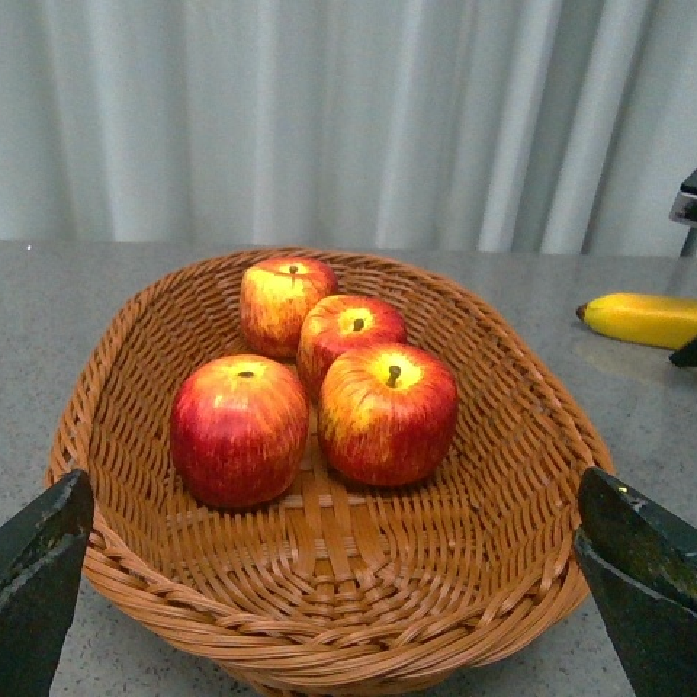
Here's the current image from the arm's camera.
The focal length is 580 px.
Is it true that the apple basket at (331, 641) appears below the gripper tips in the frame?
Yes
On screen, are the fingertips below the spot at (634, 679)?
No
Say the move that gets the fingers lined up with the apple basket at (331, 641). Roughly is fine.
8 millimeters to the right, 83 millimeters down
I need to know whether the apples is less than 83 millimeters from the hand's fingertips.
No
